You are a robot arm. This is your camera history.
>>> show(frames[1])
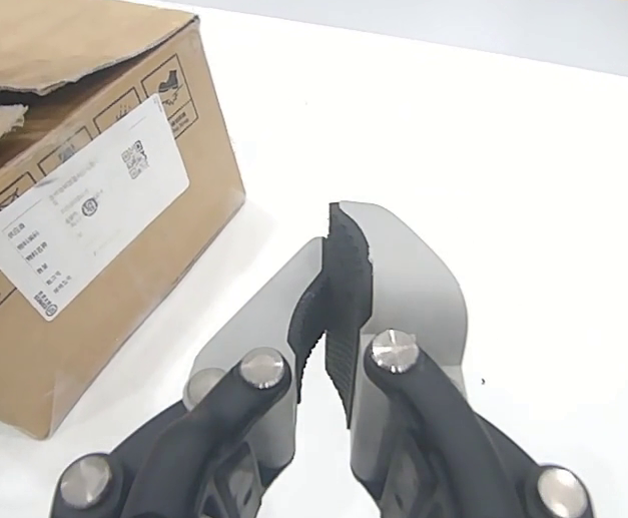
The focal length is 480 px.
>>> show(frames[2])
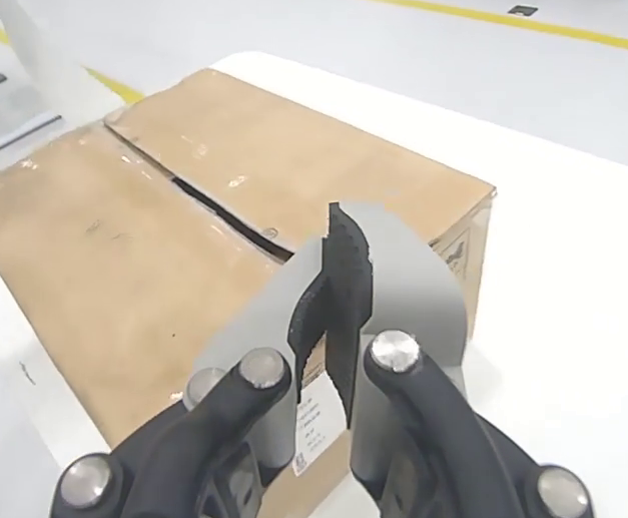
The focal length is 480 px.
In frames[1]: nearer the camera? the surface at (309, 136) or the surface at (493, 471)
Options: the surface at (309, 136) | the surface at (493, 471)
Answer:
the surface at (493, 471)
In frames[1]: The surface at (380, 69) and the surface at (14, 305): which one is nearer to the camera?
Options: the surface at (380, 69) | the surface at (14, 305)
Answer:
the surface at (14, 305)
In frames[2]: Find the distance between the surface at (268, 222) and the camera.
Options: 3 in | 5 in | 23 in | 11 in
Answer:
11 in
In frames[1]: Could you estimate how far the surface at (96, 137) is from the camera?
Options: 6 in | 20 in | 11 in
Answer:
11 in
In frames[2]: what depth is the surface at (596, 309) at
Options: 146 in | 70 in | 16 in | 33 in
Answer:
16 in
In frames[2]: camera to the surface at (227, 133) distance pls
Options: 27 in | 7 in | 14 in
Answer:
14 in
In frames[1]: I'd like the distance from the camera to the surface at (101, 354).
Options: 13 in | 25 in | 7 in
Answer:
13 in
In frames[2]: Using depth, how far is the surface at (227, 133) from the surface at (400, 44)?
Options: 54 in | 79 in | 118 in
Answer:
79 in
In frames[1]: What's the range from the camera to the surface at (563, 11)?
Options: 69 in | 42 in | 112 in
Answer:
69 in
